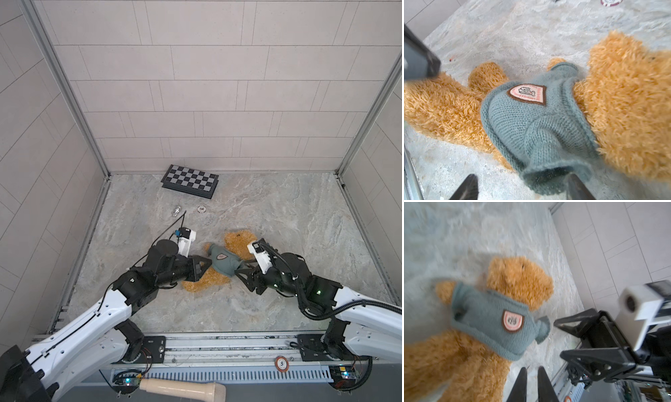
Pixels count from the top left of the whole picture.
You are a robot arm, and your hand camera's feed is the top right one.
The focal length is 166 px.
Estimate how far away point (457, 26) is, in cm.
51.5
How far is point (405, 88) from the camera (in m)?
0.177
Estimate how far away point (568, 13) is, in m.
0.366
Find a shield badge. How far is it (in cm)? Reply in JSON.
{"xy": [527, 94], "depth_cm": 15.3}
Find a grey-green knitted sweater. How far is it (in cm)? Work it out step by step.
Location: (536, 118)
Edges: (499, 150), (584, 118)
Apparent span = √((584 − 499)² + (150 − 118)²) = 91 px
True span ≈ 7.8 cm
Distance = focal length × true span ÷ apparent span = 166 × 7.8 ÷ 91 = 14.2 cm
